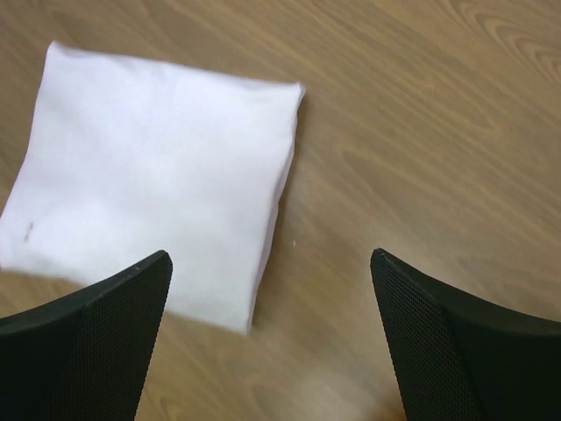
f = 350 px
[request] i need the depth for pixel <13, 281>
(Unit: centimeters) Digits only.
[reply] 34.8
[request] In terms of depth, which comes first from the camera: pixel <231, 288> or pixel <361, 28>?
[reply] pixel <231, 288>
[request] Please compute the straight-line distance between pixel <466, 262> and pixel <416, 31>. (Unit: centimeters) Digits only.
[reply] 21.1
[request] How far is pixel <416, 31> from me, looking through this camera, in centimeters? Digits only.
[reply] 31.1
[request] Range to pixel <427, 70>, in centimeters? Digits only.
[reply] 30.6
